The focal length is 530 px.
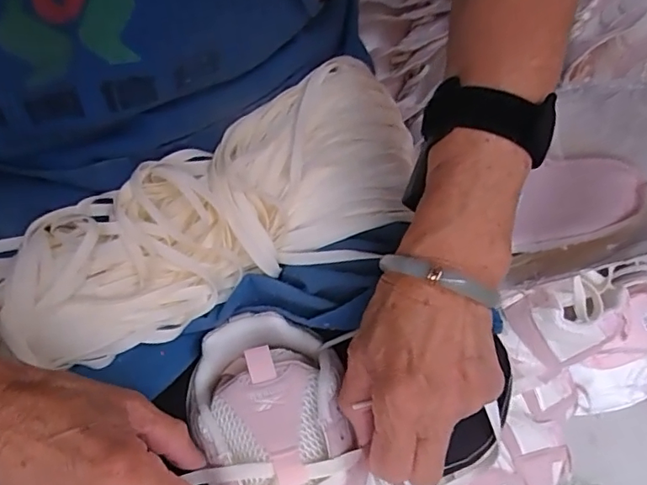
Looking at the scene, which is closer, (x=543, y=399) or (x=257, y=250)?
(x=257, y=250)

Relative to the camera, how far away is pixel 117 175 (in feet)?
1.141

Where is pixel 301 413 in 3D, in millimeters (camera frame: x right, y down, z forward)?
(-13, 100, 299)

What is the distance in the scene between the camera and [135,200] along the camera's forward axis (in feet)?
1.104

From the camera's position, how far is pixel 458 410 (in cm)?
25.9

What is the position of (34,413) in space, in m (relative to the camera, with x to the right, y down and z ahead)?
(-0.139, 0.082, 0.240)

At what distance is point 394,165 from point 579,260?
0.461 feet

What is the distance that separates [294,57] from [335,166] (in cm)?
8.0

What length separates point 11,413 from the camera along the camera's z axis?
0.779 feet

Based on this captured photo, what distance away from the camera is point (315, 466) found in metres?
0.284

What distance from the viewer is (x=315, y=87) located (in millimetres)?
389

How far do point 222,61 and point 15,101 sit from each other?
0.377ft

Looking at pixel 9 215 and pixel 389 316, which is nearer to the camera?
pixel 389 316

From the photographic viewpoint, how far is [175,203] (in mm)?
348

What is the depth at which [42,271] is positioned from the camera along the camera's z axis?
0.313 meters

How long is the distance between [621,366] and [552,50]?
575mm

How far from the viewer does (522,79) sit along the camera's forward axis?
0.272 metres

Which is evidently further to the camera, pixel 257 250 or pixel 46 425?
pixel 257 250

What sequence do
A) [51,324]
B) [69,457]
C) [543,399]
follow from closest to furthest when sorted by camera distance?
1. [69,457]
2. [51,324]
3. [543,399]

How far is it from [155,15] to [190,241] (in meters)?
0.137

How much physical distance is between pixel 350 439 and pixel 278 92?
0.240 metres

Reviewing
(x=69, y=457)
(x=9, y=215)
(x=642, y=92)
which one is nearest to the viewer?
(x=69, y=457)

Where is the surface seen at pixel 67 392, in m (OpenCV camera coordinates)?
(-0.130, 0.077, 0.256)
